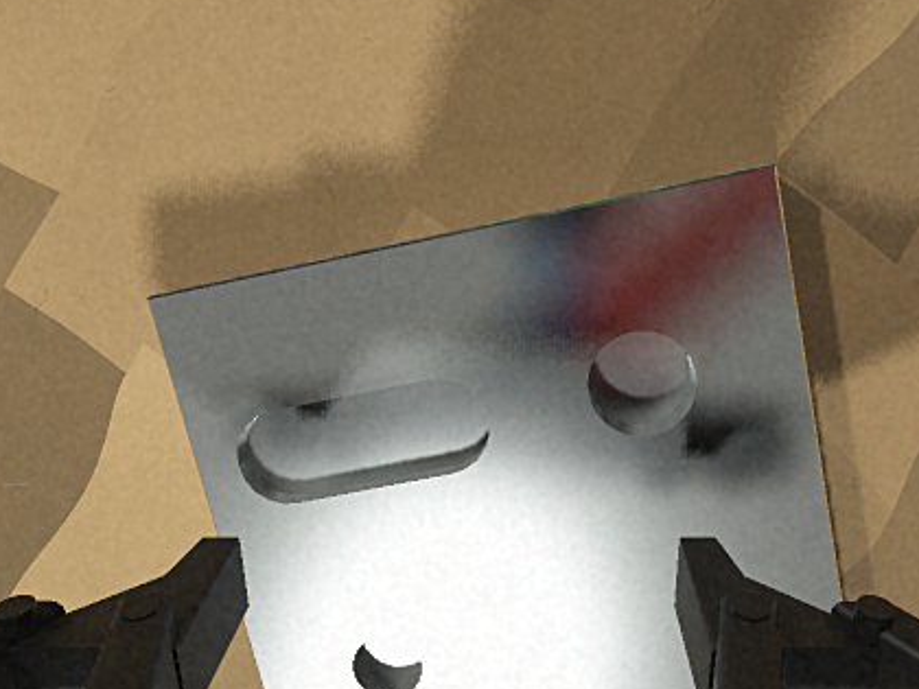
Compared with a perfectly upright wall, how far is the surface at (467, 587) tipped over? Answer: 90°
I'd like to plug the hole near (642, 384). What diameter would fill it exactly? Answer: 2 centimetres
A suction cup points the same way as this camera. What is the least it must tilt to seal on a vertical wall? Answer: 77°
